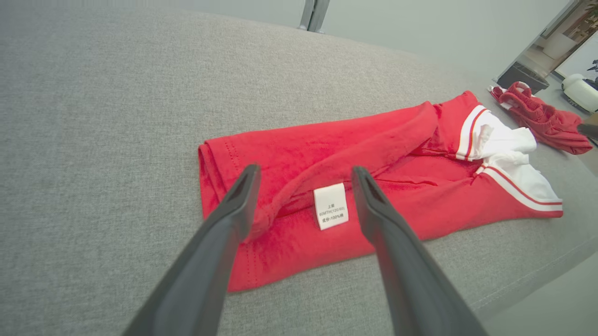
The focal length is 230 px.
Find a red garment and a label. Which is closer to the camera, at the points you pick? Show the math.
Red garment: pixel (553, 122), depth ≈ 38.5 cm
Label: pixel (329, 195), depth ≈ 17.4 cm
Comparison: 17.4 < 38.5
Closer to the camera: label
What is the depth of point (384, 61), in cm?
41.1
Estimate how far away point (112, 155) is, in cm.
16.7
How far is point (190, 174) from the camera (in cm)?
17.7
